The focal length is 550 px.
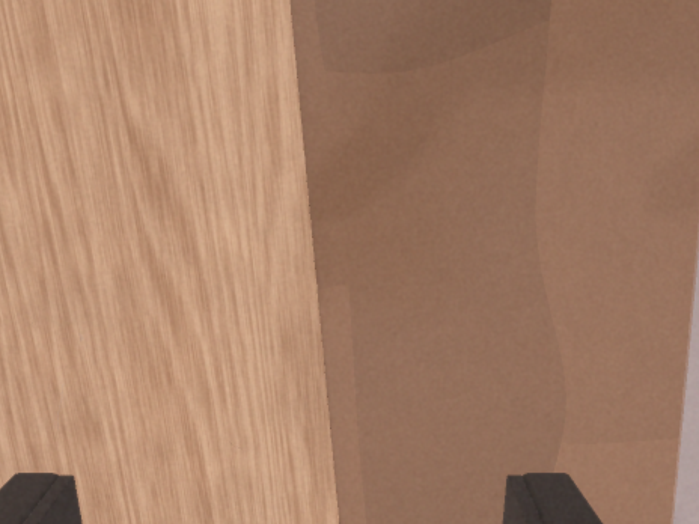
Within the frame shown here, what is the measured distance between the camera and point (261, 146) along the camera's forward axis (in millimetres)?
133

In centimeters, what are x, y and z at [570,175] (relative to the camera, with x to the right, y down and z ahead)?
(5.5, -2.2, 13.6)

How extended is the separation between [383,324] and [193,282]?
50 mm

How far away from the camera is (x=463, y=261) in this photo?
0.14m

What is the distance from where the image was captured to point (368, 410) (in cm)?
15.0

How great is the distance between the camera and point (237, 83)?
129 mm

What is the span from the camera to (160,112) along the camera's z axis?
13.1 cm

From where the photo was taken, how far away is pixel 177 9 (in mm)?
125

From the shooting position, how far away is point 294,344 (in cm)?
14.5

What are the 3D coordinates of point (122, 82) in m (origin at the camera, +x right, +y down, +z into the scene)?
(-0.054, -0.043, 0.129)

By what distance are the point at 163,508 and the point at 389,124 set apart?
0.405ft

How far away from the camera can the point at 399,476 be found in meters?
0.15

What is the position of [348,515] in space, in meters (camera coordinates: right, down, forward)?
(0.000, 0.073, 0.158)

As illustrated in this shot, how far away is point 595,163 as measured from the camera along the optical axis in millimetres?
135
